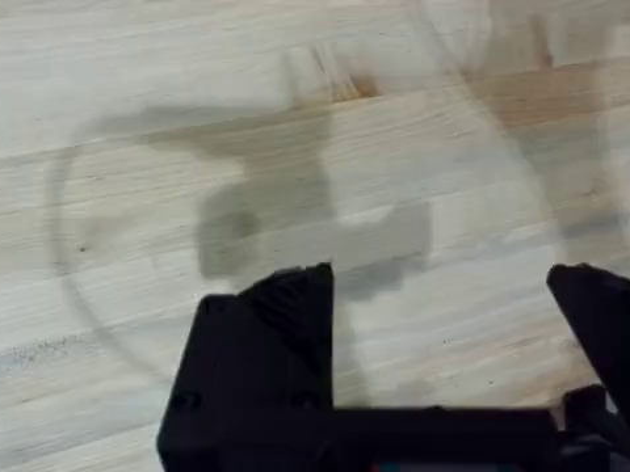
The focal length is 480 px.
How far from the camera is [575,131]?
1.423 ft

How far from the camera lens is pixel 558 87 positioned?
42.4 cm

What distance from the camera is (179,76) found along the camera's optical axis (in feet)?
1.194

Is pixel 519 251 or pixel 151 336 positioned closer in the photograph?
pixel 151 336

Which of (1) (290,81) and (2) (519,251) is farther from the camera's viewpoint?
(2) (519,251)

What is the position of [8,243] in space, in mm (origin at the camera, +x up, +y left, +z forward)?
(-5, 225, 360)

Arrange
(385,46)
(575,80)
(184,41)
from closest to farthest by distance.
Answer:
1. (184,41)
2. (385,46)
3. (575,80)

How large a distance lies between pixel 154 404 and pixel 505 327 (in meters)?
0.324

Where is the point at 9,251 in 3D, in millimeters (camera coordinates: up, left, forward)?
(-11, 224, 361)

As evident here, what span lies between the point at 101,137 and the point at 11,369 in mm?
191

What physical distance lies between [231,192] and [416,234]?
0.164 meters

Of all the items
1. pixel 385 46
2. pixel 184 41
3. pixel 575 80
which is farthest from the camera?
pixel 575 80

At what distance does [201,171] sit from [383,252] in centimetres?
16.7

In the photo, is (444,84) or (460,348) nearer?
(444,84)

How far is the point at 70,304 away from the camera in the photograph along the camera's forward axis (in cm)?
37.5

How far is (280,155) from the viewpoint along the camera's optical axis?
15.22 inches

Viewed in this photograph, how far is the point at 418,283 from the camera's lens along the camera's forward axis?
42.7 centimetres

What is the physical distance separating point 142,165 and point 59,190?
6.1 cm

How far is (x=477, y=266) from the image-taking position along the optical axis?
1.428ft

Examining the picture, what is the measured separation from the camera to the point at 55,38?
34.5 cm

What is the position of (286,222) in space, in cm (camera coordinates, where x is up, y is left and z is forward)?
(1.1, 2.3, 39.6)

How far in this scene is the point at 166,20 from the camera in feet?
1.170

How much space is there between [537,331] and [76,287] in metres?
0.412
